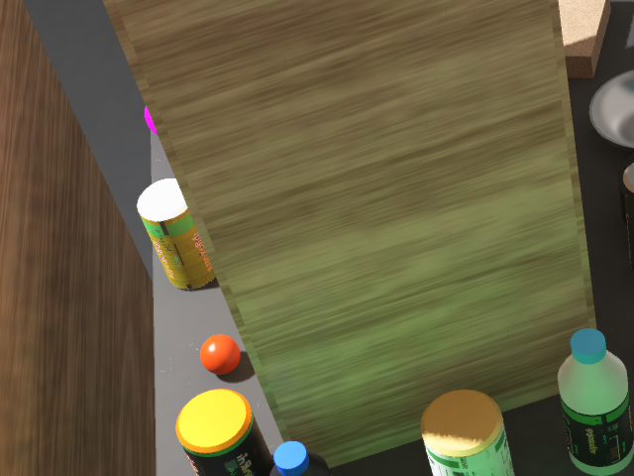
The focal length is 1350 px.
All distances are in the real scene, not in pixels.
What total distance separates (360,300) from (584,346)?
19.9 cm

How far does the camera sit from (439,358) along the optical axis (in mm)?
1264

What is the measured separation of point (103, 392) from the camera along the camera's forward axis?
6.574 ft

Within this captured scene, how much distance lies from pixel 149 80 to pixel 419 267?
319 mm

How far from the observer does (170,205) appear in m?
1.477

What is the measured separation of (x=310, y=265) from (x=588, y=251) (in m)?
0.436

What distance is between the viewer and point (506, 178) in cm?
112.7

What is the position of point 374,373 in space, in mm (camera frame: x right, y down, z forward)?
(54, 126, 1258)

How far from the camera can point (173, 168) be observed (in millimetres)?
1045

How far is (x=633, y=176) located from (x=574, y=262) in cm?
16.9

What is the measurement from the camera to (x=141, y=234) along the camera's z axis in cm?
272.0

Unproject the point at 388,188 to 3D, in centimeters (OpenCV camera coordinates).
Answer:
(5.9, -4.0, 110.5)

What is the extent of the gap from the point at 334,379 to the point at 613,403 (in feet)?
0.832

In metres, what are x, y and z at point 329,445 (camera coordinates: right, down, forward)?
(0.012, 0.202, 1.316)

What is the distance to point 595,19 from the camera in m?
1.672

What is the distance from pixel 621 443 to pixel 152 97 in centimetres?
55.2

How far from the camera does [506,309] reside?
1.238 m

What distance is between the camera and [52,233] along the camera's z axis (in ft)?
6.319
